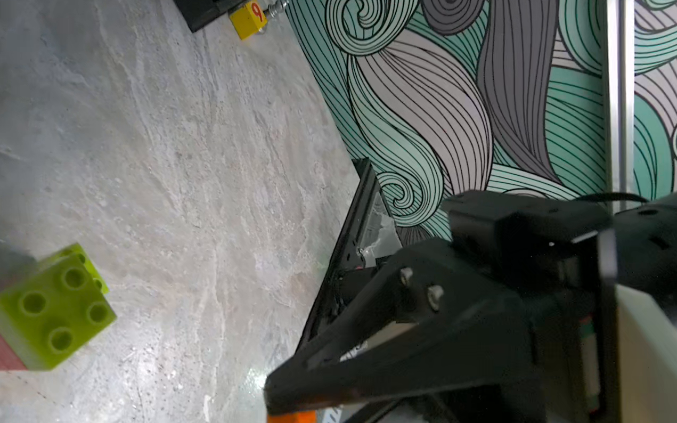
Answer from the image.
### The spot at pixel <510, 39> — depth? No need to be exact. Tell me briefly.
The depth is 61 centimeters.

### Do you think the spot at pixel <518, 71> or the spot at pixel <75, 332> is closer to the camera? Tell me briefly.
Going with the spot at pixel <75, 332>.

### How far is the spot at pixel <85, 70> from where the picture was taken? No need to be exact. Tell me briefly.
Estimated at 28 centimeters.

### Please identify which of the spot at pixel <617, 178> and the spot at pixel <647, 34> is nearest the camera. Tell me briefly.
The spot at pixel <647, 34> is nearer the lens.

